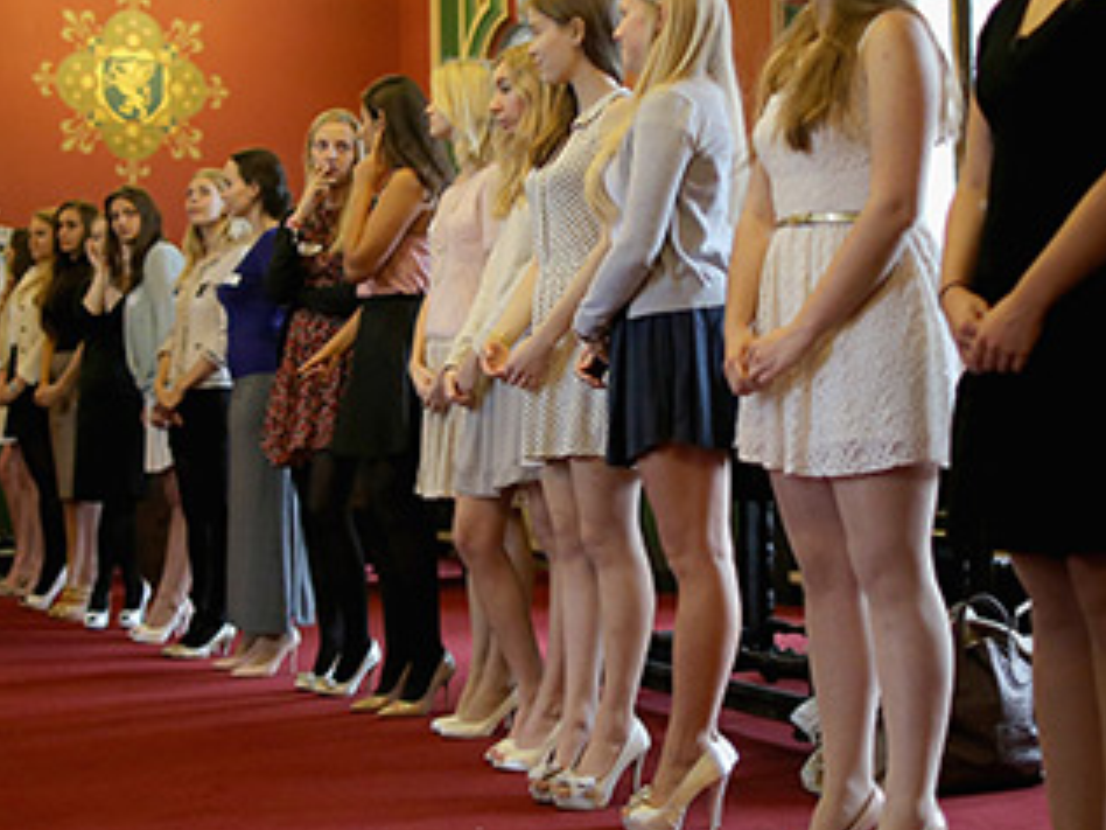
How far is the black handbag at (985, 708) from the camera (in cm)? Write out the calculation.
Edges: (986, 596), (986, 792)
Actual size ≈ 35.0 cm
Size in pixels = 792 - 596 = 196 px
Focal length ≈ 1780 px
Distance from the camera = focal length × actual size / size in pixels = 1780 × 35.0 / 196 = 317.9 cm
